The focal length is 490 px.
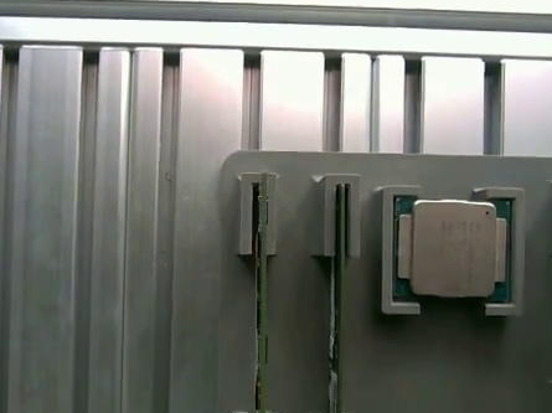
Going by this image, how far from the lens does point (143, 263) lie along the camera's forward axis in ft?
0.762

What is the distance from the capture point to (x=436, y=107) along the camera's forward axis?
25.2 centimetres

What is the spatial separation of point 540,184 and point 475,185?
0.032 m

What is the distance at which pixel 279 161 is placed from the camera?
0.237 metres

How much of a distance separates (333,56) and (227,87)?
0.182ft

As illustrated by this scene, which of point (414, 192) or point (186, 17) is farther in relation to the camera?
point (186, 17)

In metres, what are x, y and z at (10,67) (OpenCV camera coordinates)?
(-0.133, -0.070, 0.240)

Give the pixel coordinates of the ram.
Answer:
(262,315)

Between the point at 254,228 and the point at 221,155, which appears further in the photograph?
the point at 221,155

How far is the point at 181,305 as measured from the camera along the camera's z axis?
23.0 centimetres

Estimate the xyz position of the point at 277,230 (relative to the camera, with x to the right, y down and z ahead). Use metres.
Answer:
(0.000, 0.011, 0.233)

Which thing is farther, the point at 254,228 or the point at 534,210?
the point at 534,210

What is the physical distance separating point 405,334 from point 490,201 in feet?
0.239

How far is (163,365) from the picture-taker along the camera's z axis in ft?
0.748

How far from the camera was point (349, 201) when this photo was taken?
21.4 centimetres

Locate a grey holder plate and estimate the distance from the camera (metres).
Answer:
(424,377), 0.232 metres

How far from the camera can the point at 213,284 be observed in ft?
0.762

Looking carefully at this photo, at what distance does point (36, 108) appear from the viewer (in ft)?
0.773

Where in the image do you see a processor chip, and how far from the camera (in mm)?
[450,248], 224 mm

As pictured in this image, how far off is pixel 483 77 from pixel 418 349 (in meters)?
0.138
